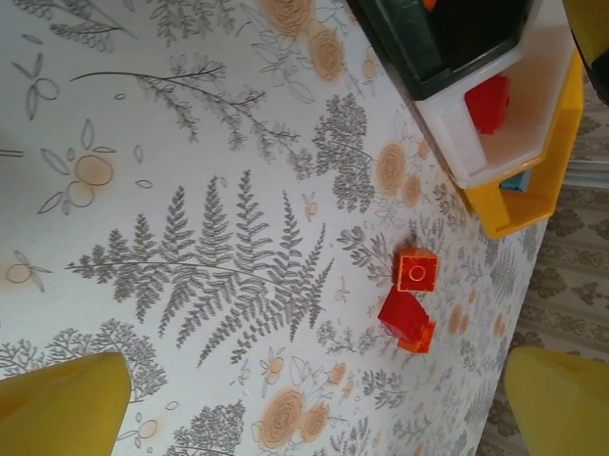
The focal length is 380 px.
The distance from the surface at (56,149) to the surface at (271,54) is 11.0 cm.
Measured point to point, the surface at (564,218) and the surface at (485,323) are 41.3 cm apart.
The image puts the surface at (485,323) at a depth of 56.8 cm.
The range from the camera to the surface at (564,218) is 81.1 cm.
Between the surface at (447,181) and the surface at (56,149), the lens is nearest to the surface at (56,149).
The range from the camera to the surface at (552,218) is 82.4 cm.
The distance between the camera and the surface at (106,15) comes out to 13.6 cm.
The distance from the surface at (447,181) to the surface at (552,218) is 60.3 cm.
